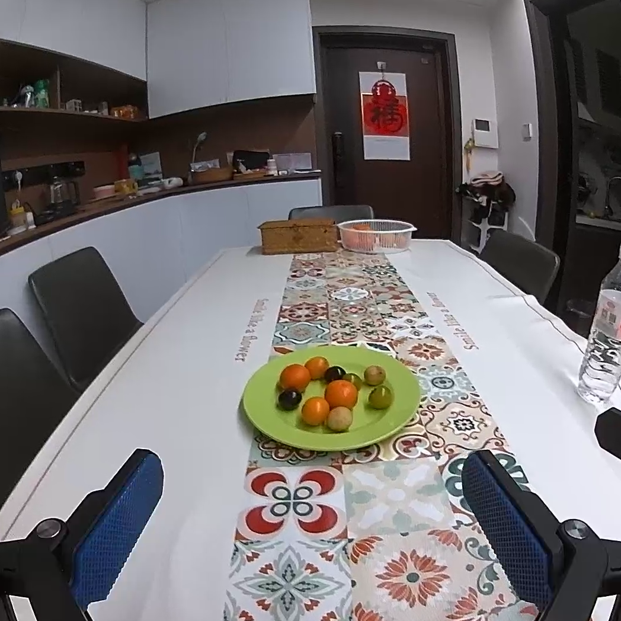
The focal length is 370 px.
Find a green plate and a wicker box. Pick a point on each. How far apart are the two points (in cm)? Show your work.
Green plate: pixel (374, 426), depth: about 39.6 cm
Wicker box: pixel (301, 236), depth: about 116.9 cm
Difference in the image plane: about 47.1 cm
Depth difference = 116.9 - 39.6 = 77.3 cm
Straight-line distance = sqrt(difference in the image plane^2 + depth difference^2) = sqrt(47.1^2 + 77.3^2) = 90.5 cm
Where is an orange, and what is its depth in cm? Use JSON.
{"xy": [341, 394], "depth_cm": 42.1}
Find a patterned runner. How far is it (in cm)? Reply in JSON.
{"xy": [370, 599], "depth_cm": 23.0}
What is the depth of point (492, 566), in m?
0.237
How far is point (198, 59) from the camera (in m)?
1.565
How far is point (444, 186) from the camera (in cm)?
235.0
